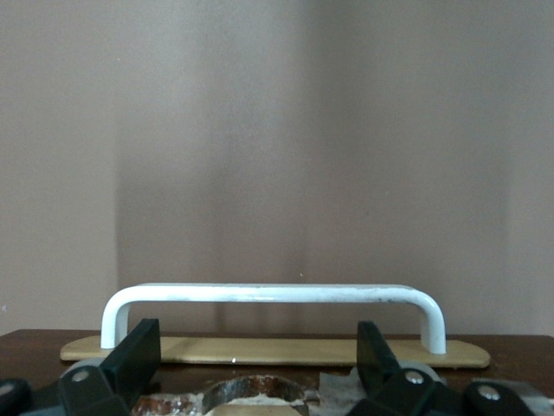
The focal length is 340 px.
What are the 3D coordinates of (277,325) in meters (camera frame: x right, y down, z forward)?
(-0.002, 0.103, 0.304)

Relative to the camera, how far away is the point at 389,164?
293mm

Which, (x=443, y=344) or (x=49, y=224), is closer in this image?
(x=443, y=344)

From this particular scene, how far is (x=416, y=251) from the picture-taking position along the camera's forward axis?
0.295 m

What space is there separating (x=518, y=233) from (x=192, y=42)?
13.11 inches

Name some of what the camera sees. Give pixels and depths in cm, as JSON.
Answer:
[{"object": "white handle", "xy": [273, 295], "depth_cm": 15.5}]

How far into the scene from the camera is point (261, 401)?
132mm

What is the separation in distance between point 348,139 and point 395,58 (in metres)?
0.080

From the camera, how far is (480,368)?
0.499 ft

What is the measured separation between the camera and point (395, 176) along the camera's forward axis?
0.293 metres

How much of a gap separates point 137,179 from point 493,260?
12.84 inches

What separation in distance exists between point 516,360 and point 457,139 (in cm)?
19.1

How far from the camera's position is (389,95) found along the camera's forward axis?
0.291m

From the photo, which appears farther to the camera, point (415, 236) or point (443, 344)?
point (415, 236)

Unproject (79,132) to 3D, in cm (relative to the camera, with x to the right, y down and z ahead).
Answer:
(-18.4, -7.3, 30.5)

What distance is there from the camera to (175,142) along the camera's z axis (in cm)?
30.1

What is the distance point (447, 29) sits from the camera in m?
0.286
